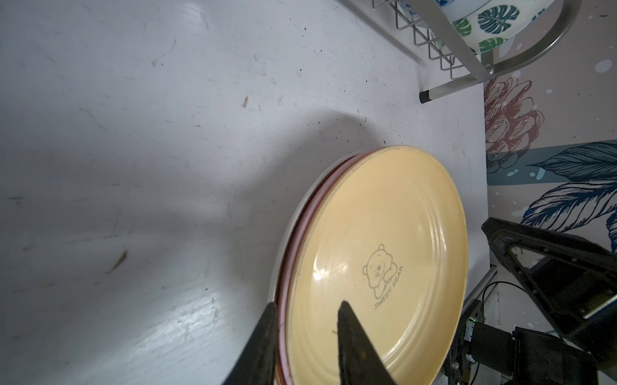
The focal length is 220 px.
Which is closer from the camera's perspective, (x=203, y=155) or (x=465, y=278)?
(x=203, y=155)

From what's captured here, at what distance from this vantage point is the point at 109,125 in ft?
0.337

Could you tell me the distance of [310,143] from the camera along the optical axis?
18.2 cm

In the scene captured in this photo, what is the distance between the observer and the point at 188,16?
0.126 metres

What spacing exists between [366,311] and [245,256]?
111 mm

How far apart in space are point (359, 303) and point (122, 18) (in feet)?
0.737

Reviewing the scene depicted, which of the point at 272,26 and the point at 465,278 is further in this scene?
the point at 465,278

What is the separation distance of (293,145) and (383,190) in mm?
81

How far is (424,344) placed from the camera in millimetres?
208

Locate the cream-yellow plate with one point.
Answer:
(377,249)

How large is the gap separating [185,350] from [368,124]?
233 mm

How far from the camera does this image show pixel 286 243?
12.0cm

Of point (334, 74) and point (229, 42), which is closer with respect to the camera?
point (229, 42)

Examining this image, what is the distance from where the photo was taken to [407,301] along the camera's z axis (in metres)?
0.209

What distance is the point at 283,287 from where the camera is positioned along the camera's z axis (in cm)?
11.2

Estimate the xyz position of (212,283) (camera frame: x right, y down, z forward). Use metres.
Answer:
(-0.057, 0.055, 0.131)

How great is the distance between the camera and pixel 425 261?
217 millimetres

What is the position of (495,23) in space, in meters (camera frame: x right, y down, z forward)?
(0.154, -0.126, 0.178)
